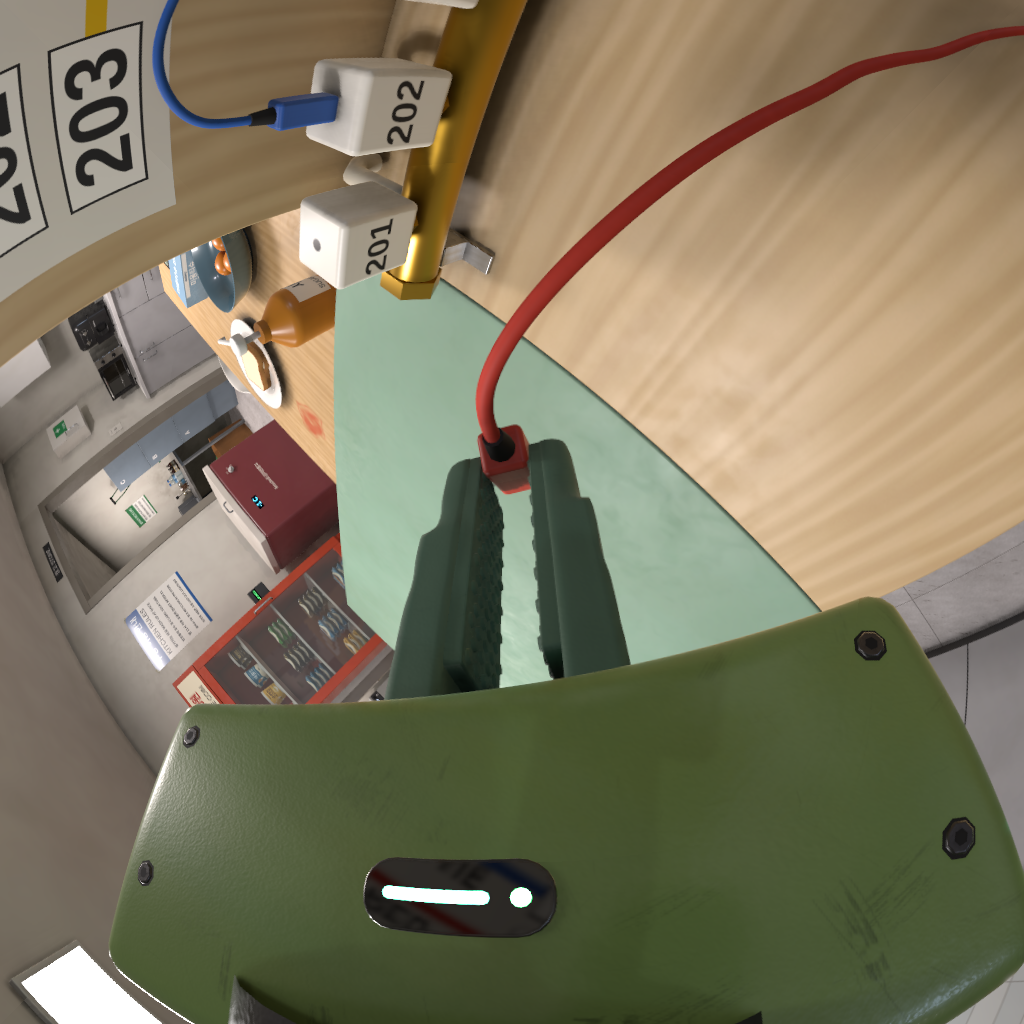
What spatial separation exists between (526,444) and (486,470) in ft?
0.045

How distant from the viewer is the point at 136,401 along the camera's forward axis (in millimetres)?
2590

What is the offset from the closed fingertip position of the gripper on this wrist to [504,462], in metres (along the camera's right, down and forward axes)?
(-0.003, 0.006, -0.026)

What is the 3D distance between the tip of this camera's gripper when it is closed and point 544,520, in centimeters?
5.5

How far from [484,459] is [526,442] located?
0.044 feet

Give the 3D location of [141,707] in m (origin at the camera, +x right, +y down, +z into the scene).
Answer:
(-2.163, 1.141, 1.794)

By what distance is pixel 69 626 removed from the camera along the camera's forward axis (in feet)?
5.829

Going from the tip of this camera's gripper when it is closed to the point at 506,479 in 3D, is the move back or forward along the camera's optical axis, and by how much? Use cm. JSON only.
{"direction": "back", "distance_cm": 1.8}

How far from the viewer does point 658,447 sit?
0.291 metres

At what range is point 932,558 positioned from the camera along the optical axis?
190 millimetres

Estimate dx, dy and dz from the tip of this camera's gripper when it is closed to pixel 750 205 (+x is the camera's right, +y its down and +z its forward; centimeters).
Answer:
(11.3, -12.8, 1.2)

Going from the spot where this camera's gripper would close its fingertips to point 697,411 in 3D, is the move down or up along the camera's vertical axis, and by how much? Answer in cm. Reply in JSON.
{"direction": "up", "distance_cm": 4.3}

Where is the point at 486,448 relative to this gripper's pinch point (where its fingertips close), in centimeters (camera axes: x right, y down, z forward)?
(-0.7, 0.3, -3.2)

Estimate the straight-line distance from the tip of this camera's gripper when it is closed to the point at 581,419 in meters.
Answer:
0.184

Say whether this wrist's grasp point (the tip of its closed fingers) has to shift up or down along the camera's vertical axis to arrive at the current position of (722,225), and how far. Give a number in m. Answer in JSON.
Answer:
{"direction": "up", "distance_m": 0.123}

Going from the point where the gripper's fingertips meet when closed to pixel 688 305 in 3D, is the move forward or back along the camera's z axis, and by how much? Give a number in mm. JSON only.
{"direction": "forward", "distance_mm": 69}

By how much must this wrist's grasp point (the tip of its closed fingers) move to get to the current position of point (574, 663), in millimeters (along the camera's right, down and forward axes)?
(8, 41, -82)

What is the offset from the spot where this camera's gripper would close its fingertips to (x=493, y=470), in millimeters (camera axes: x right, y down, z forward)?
(-6, 8, -26)

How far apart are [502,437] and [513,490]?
33 millimetres

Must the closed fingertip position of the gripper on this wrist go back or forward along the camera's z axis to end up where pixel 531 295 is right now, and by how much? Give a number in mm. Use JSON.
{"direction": "back", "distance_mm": 70}
